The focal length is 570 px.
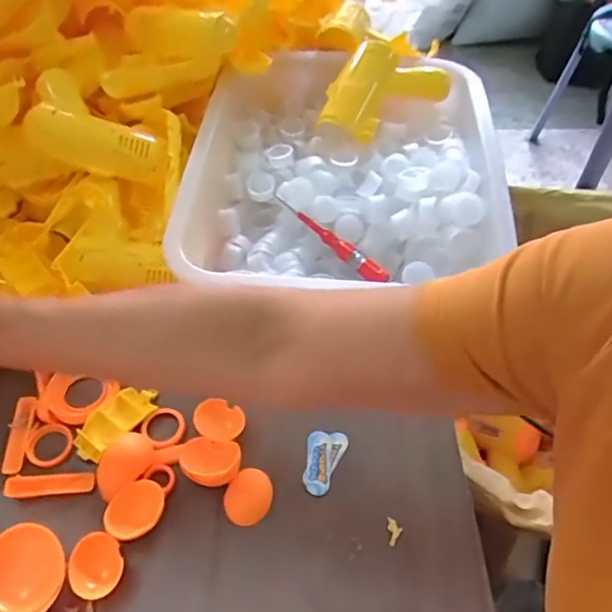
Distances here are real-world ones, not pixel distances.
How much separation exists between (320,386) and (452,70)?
502 millimetres

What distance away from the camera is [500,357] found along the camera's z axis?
25.7 cm

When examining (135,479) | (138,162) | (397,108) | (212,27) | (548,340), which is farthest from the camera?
(397,108)

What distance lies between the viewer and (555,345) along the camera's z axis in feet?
0.778

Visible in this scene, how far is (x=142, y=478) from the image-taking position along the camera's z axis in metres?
0.432

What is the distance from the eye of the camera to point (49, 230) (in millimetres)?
534

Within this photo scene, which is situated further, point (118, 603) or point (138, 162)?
point (138, 162)

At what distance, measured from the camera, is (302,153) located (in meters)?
0.639

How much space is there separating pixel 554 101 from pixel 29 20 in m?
2.034

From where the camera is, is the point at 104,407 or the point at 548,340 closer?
the point at 548,340

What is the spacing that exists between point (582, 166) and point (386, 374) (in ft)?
6.556

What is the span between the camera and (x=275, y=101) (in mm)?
671

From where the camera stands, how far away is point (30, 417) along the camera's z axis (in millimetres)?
464

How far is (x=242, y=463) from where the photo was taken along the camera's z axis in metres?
0.442

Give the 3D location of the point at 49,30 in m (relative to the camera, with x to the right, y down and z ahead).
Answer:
(-0.271, -0.291, 0.602)

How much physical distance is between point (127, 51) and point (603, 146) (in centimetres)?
180.0

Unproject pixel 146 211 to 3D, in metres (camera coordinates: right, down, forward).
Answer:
(-0.161, -0.095, 0.575)

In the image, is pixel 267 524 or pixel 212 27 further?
pixel 212 27

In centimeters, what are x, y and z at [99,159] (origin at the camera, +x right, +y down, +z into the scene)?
(-19.2, -13.7, 53.1)

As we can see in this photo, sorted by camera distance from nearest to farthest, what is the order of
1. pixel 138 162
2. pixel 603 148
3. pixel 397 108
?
1. pixel 138 162
2. pixel 397 108
3. pixel 603 148

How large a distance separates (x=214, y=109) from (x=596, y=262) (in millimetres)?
489

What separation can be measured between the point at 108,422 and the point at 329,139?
0.389 meters

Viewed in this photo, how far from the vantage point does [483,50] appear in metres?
2.468
